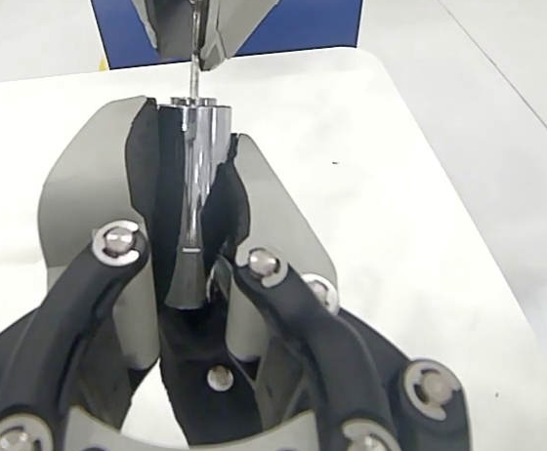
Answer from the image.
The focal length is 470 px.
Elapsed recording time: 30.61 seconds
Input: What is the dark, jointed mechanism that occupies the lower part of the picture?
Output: It is a robotic gripper with black linkages and grey fingers.
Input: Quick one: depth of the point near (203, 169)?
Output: Approximately 10.9 cm
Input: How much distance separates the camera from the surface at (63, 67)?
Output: Approximately 164.1 cm
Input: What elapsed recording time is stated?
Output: The stated elapsed recording time is 30.61 seconds.
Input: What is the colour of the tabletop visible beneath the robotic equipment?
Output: The tabletop is white.
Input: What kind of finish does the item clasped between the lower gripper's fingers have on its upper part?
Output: Shiny, reflective metallic finish
